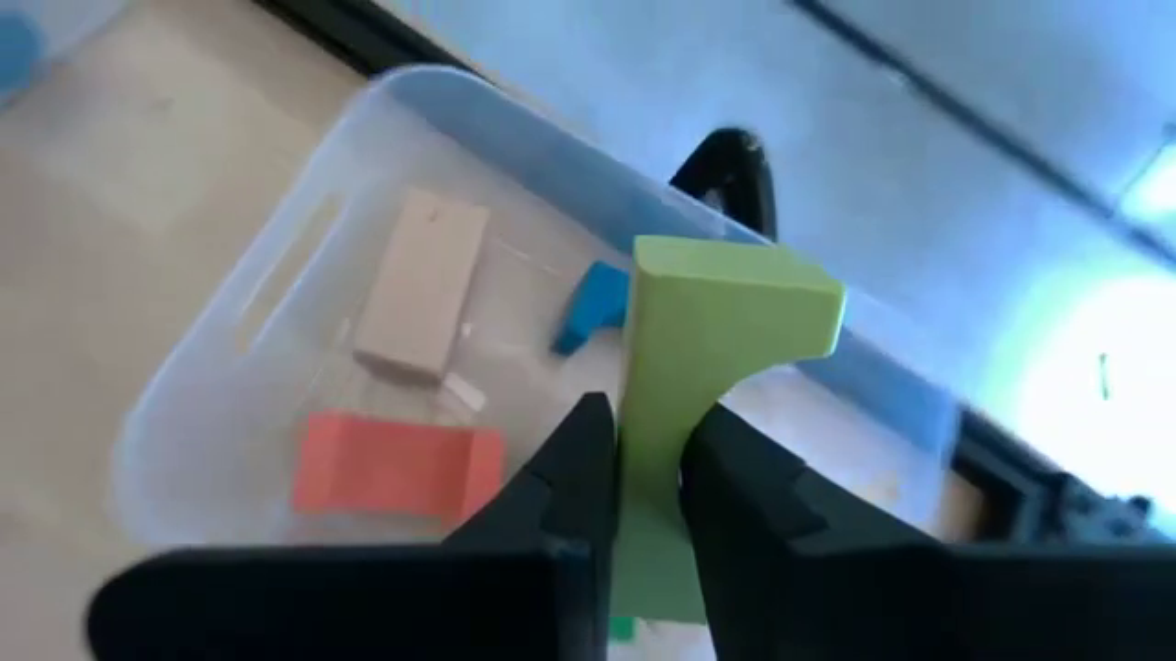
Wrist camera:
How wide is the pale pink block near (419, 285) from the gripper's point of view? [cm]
3.0
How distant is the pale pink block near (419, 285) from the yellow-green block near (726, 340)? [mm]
138
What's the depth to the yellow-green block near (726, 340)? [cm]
8.4
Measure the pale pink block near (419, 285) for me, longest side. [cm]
6.2
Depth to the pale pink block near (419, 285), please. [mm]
199
